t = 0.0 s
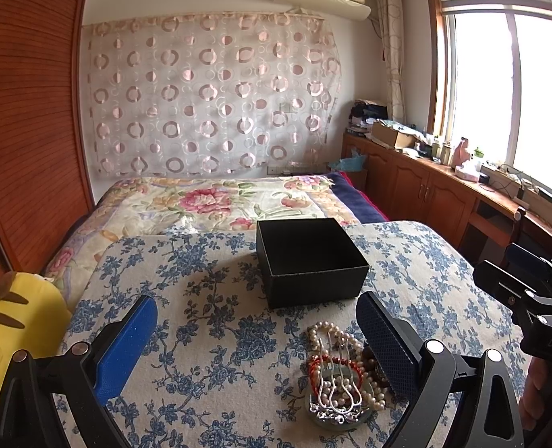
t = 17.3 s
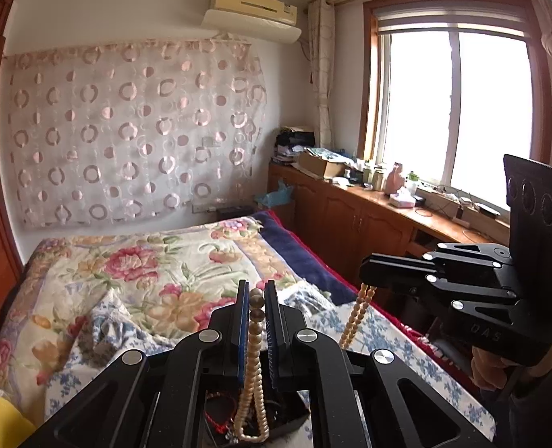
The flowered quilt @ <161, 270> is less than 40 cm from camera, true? No
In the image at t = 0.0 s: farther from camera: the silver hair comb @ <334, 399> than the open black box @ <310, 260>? No
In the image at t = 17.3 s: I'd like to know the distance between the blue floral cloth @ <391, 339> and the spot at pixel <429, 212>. About 123.4 cm
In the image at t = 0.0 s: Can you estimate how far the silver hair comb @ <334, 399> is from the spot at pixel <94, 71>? About 246.3 cm
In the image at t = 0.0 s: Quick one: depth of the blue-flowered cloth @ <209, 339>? About 24.9 cm
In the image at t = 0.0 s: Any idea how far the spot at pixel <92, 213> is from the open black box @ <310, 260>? About 113.4 cm
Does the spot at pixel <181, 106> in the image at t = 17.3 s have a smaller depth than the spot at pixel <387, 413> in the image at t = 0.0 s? No
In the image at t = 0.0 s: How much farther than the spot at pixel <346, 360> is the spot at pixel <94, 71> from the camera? About 115.8 cm
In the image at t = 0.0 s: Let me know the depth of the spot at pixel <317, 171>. About 233.1 cm
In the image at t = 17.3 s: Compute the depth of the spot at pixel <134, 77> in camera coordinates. About 141.4 cm
